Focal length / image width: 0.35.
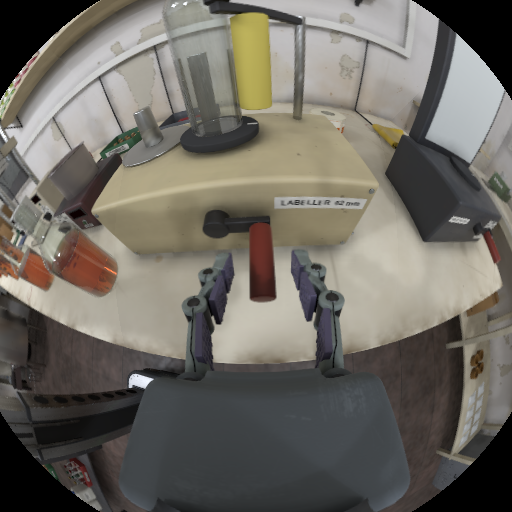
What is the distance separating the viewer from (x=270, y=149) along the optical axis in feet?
0.556

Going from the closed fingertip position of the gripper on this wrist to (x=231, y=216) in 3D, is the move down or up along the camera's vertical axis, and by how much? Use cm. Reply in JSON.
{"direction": "up", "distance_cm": 5.6}

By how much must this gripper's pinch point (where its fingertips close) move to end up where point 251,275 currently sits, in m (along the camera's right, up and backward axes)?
(-0.009, -0.002, -0.007)

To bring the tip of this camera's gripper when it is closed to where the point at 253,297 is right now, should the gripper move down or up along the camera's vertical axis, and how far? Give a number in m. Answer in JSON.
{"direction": "down", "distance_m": 0.018}

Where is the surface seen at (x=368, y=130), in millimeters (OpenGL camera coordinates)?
(415, 463, -461)

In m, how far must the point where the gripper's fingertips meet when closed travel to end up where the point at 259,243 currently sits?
0.029

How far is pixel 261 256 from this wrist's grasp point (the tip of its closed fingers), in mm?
16

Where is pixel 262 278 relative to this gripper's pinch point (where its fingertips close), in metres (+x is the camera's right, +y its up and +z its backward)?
(0.000, -0.004, -0.001)

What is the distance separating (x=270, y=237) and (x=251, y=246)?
0.019m

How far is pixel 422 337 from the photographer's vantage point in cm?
85.2

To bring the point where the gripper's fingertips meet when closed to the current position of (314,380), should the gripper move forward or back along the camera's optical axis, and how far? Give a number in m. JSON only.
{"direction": "back", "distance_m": 0.096}

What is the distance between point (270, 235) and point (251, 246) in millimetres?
21

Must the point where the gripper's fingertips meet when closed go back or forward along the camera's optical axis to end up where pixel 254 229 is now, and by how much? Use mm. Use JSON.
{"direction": "forward", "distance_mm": 25}

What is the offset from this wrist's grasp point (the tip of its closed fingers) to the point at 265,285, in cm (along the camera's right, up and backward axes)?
(0.2, -0.9, 0.2)

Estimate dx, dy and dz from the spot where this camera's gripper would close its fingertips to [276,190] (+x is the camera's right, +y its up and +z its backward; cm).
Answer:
(1.4, 7.3, -1.7)

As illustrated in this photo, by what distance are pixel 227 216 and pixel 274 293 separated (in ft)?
0.296

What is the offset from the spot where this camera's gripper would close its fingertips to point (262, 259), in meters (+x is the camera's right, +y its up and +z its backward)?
(0.000, 0.011, -0.008)

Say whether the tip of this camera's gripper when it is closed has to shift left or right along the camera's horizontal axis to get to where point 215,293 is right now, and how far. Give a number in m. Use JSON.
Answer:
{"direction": "left", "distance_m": 0.029}

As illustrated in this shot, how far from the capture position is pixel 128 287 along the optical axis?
23.5cm

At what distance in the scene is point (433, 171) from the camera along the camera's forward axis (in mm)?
177
